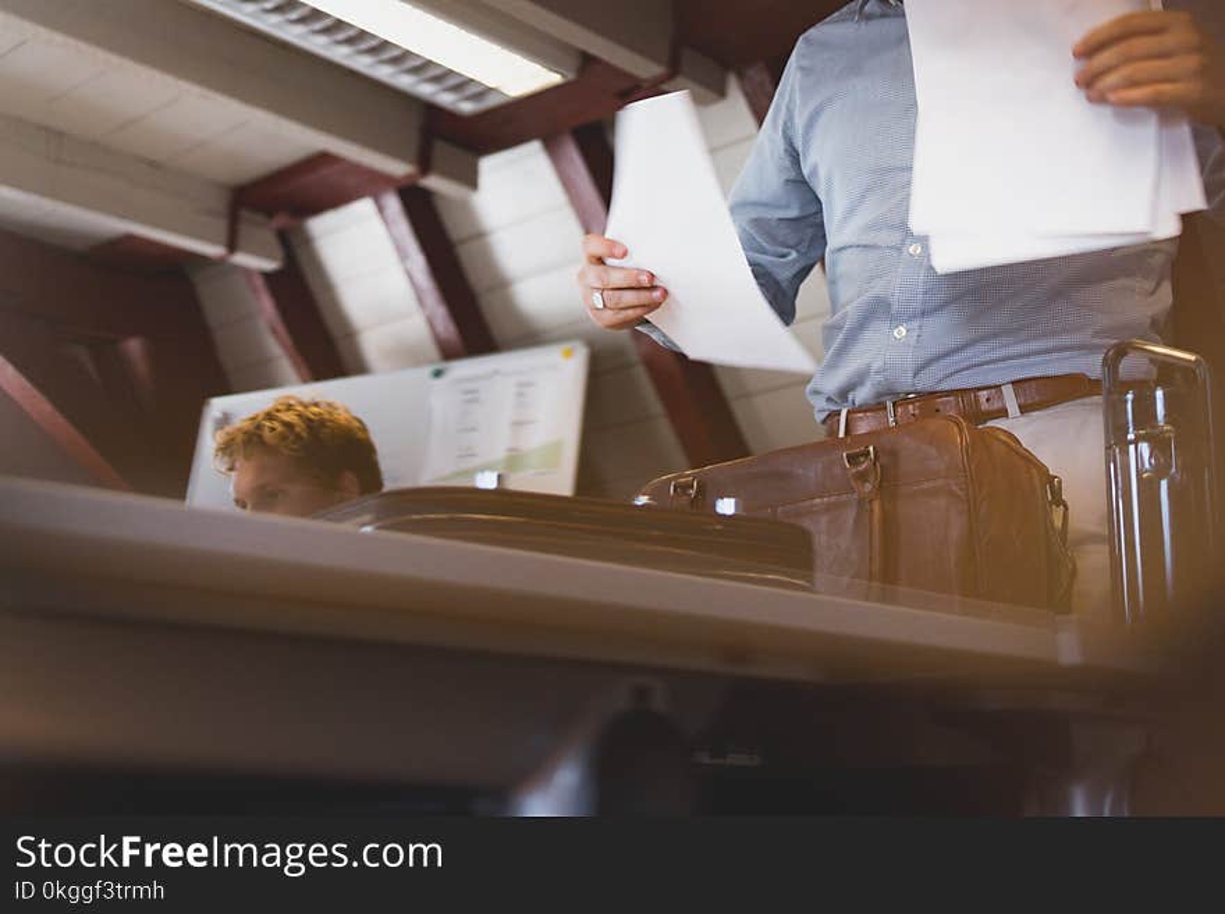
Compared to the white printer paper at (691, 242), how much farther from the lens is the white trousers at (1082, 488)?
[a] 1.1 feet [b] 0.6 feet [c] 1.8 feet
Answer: a
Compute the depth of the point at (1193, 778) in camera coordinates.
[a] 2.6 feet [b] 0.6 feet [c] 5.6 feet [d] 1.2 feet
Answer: c
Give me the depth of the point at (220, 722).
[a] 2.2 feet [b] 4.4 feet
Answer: b
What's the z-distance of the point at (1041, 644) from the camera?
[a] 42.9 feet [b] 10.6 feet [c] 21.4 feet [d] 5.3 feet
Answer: d
